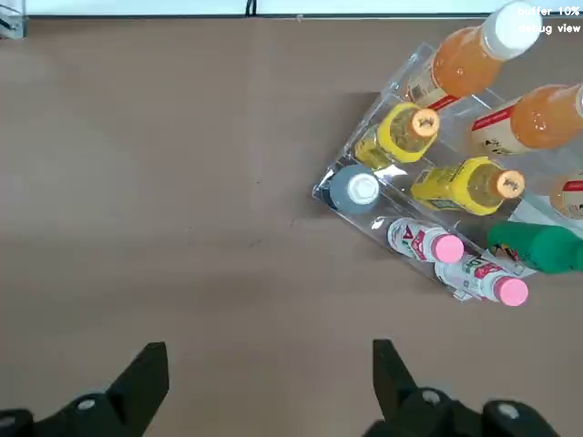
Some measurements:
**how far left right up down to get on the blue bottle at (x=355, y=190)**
8.6cm to the right / 5.9cm up

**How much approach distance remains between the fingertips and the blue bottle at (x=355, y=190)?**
around 29.9cm

